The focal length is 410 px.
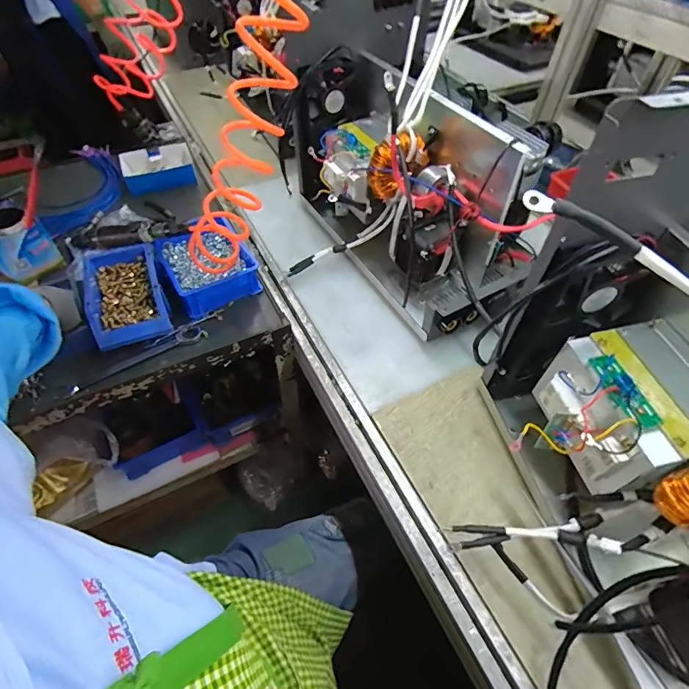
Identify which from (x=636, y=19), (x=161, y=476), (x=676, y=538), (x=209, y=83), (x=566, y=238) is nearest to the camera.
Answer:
(x=566, y=238)

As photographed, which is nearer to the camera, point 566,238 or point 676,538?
point 566,238

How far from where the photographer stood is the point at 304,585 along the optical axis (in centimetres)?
61.7

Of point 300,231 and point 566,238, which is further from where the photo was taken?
point 300,231

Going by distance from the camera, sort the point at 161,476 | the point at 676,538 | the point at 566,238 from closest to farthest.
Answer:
the point at 566,238 → the point at 676,538 → the point at 161,476

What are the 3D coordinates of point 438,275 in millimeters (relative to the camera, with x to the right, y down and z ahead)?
(180, -132, 777)

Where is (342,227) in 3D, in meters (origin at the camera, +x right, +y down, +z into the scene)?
(-0.004, -0.278, 0.970)

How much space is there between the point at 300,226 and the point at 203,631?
88.7cm

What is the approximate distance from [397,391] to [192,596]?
1.423 feet

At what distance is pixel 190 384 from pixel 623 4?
1192 mm

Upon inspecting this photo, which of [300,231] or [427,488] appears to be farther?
[300,231]

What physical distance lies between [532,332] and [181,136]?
1.186 metres

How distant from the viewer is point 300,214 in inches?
39.13

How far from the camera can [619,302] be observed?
511 millimetres

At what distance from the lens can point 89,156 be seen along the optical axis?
3.609 feet

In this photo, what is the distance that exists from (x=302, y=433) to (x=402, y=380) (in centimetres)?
60.7

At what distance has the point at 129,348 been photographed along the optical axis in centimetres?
67.6

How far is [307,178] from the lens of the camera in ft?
3.016

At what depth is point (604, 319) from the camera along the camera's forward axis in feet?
1.723

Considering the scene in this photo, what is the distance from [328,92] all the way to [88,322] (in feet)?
2.005

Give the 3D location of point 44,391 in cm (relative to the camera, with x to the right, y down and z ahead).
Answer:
(-47.0, 7.3, 63.9)

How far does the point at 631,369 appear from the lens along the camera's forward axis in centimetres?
46.8

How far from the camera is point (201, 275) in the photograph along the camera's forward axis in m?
0.766
